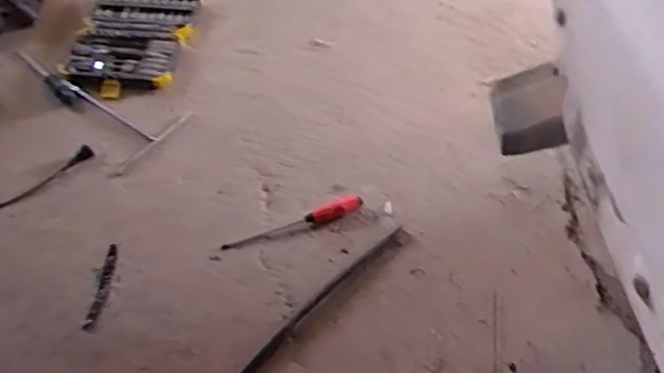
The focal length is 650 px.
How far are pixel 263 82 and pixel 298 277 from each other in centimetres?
48.1

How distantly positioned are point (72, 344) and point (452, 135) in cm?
77.5

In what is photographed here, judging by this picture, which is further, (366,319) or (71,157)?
(71,157)

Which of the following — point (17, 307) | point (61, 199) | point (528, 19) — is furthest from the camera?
point (528, 19)

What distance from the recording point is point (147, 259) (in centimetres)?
125.5

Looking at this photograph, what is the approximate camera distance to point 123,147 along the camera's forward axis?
133.1cm

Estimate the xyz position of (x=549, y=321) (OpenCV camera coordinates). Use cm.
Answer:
(37.0, 22.9, 107.9)

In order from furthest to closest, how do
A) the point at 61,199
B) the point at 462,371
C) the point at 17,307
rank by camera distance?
the point at 61,199
the point at 17,307
the point at 462,371

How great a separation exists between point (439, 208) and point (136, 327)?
0.57 m

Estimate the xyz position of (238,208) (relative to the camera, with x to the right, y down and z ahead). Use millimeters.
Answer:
(-175, 41, 1235)

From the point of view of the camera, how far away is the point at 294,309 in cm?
109.3

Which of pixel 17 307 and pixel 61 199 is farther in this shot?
pixel 61 199

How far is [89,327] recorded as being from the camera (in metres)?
1.10

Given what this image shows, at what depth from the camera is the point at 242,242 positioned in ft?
3.88

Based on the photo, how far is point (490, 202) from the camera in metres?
1.22

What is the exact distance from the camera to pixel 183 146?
1327 mm

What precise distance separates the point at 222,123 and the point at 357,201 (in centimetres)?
34.4

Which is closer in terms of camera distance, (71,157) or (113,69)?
(71,157)

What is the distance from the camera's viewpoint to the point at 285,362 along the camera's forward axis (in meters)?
1.05

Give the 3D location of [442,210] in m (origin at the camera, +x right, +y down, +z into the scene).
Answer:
(0.210, 0.046, 1.216)

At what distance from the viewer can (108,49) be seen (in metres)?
1.51

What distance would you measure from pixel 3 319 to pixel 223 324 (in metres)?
0.38

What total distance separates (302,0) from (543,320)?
120.7 cm
